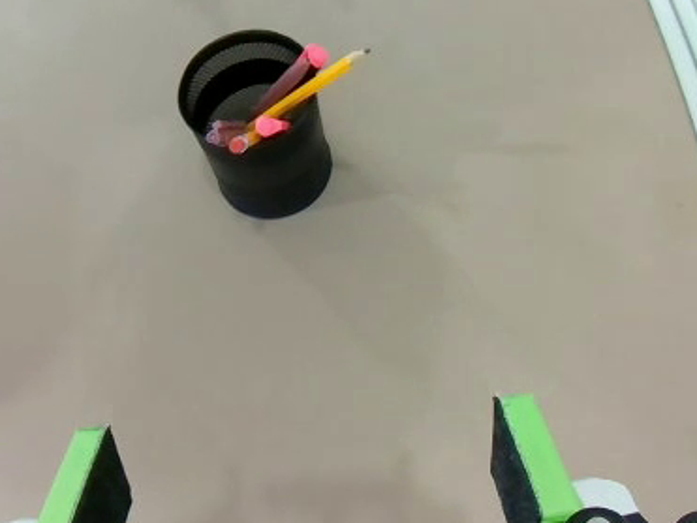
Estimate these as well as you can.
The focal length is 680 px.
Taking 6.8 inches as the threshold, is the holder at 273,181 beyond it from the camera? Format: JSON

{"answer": true}

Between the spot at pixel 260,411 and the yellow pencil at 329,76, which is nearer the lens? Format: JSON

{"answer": "yellow pencil at 329,76"}

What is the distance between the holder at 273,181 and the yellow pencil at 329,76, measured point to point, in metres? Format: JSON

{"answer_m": 0.088}

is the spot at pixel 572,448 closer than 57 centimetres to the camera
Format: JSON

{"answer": true}

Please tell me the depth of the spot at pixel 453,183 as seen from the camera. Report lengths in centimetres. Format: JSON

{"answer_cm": 46.1}

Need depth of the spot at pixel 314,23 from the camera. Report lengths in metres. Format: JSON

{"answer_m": 0.516}

